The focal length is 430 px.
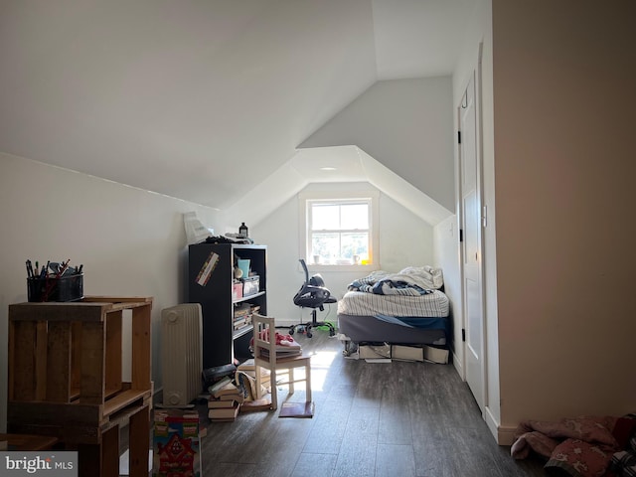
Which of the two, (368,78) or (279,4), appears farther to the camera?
(368,78)

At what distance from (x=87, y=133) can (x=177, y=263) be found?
1.55 metres

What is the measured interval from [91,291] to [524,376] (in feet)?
7.84

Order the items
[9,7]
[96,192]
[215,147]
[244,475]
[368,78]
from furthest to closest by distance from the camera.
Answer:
[368,78], [215,147], [96,192], [244,475], [9,7]

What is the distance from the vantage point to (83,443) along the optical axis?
151 centimetres

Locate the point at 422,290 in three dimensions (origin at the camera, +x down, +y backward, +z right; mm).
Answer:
(534, -4434, 1074)

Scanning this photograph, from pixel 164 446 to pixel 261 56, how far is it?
209 cm

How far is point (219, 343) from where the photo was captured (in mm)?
3436

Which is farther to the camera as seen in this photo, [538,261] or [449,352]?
[449,352]

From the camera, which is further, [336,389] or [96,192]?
[336,389]

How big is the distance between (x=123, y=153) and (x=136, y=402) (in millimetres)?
1411

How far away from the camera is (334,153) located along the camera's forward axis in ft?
14.6

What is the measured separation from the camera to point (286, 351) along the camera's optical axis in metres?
2.98

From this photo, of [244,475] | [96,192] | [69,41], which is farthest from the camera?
[96,192]

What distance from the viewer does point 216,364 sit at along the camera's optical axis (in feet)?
11.3

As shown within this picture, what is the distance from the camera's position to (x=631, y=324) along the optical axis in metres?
2.21

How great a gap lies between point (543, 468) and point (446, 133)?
9.15 ft

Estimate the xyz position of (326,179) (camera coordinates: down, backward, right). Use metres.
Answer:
(-0.82, -5.98, 0.12)

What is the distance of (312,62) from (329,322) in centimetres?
372

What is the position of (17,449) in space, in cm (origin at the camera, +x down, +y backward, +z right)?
(65, -134, -93)

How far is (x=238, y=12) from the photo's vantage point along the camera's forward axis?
210 cm

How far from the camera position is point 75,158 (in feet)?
7.27

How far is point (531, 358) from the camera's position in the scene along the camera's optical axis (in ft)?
7.46
